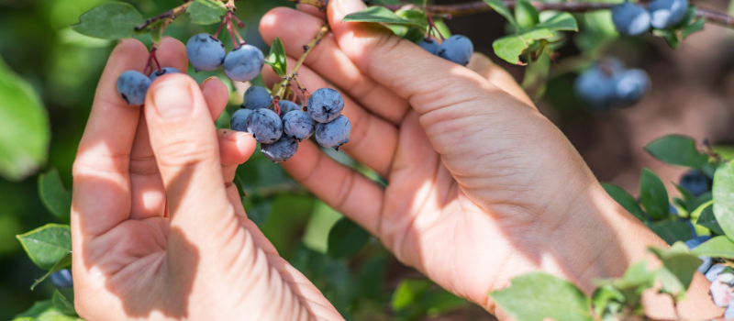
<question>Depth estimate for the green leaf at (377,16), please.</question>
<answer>approximately 20cm</answer>
